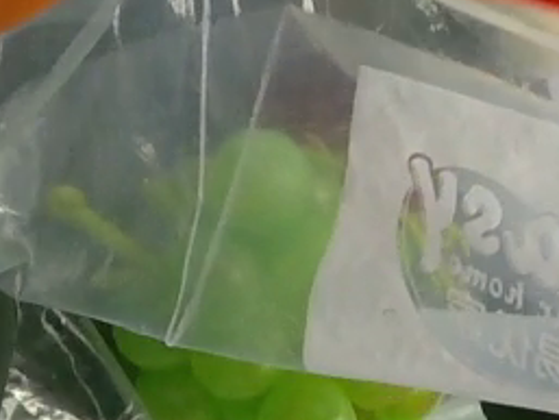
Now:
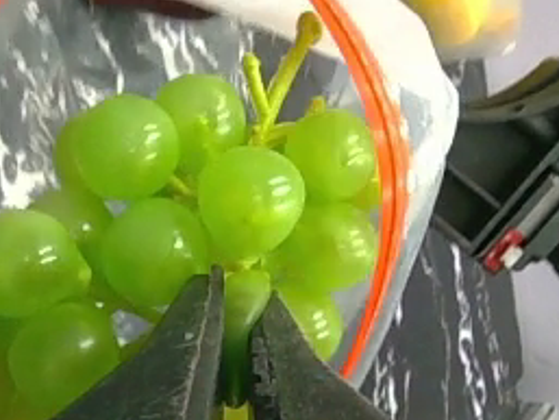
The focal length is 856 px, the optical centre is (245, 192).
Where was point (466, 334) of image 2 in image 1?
hidden
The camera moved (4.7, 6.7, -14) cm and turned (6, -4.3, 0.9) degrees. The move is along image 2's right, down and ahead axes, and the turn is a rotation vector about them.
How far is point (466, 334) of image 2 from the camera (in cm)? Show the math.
Match in image 1: hidden, so can't triangulate
Estimated depth ≈ 62.7 cm
